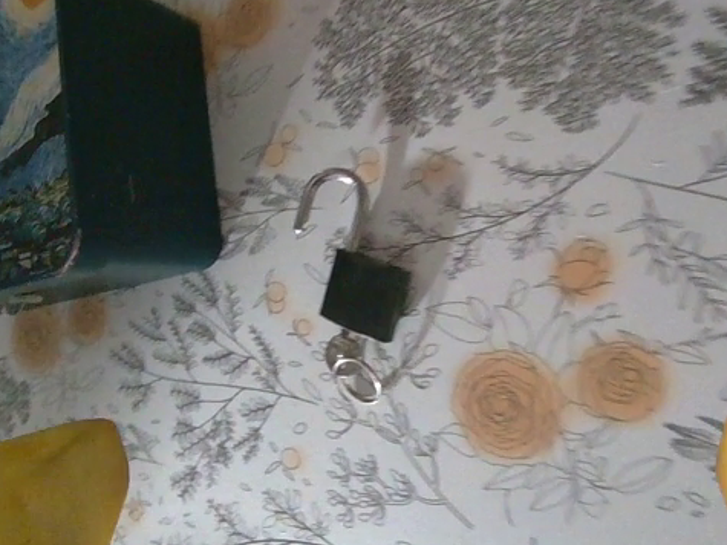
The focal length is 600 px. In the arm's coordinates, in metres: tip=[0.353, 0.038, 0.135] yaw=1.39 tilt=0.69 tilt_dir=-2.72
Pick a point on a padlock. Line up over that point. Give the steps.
Padlock: at (366, 291)
Where the gripper would land: (571, 358)
Error right in the image ≈ -0.073 m
Error up in the image ≈ 0.024 m
Image right, in the arm's axes = (cos(yaw), sin(yaw)) = (cos(1.39), sin(1.39)) = (0.180, 0.984)
Image up, in the arm's axes = (-sin(yaw), cos(yaw)) = (-0.984, 0.180)
Move = error right × image right + error up × image up = -0.073 × (0.180, 0.984) + 0.024 × (-0.984, 0.180) = (-0.037, -0.068) m
Goal = tip + move = (0.353, 0.038) + (-0.037, -0.068) = (0.316, -0.030) m
Distance to move = √((-0.037)² + (-0.068)²) = 0.077 m
Lined up before the move (within 0.02 m)? 0.077 ≥ 0.02, so no
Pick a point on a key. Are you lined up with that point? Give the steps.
Key: at (354, 365)
Where the gripper would land: (571, 358)
Error right in the image ≈ -0.084 m
Error up in the image ≈ -0.005 m
Image right, in the arm's axes = (cos(yaw), sin(yaw)) = (cos(1.39), sin(1.39)) = (0.180, 0.984)
Image up, in the arm's axes = (-sin(yaw), cos(yaw)) = (-0.984, 0.180)
Move = error right × image right + error up × image up = -0.084 × (0.180, 0.984) + (-0.005) × (-0.984, 0.180) = (-0.010, -0.084) m
Goal = tip + move = (0.353, 0.038) + (-0.010, -0.084) = (0.343, -0.046) m
Distance to move = √((-0.010)² + (-0.084)²) = 0.085 m
Lined up (within 0.02 m)? 0.085 ≥ 0.02, so no
